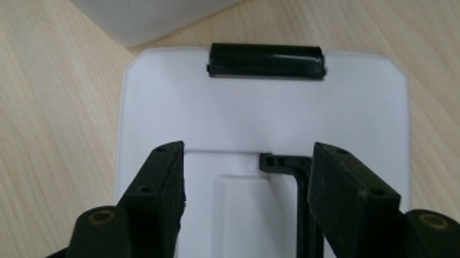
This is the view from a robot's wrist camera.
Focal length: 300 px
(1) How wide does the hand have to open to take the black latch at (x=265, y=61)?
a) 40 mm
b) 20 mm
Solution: b)
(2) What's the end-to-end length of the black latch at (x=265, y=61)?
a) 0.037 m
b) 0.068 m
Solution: b)
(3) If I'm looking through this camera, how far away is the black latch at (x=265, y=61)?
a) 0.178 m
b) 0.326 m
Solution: a)
